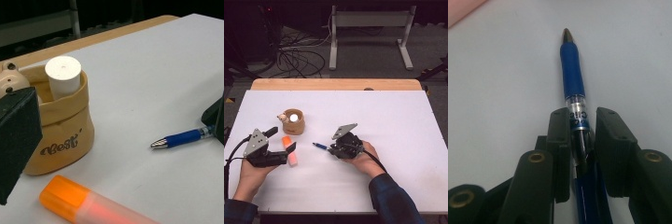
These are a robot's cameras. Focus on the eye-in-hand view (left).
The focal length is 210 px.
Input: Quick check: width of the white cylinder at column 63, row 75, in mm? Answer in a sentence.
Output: I'd say 25 millimeters.
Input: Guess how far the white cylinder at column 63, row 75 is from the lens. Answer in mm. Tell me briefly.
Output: About 154 millimeters.
